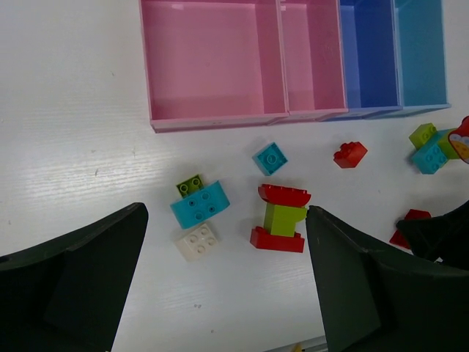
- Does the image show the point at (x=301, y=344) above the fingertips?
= no
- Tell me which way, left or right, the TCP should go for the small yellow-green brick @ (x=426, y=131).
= right
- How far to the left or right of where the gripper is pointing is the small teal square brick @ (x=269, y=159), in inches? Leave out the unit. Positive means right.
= 2.0
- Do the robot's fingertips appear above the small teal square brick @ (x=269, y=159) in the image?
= no
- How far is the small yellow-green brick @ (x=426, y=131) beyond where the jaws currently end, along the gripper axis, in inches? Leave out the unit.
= 9.5
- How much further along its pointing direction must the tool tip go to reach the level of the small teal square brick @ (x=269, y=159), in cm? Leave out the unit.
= 18.0
